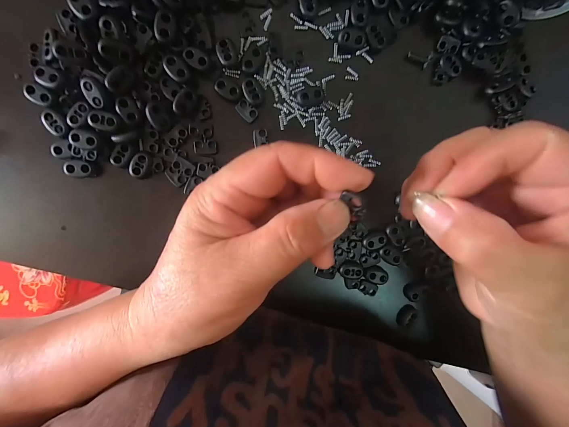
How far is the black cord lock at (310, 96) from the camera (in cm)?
20.8
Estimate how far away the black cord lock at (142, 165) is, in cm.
20.2
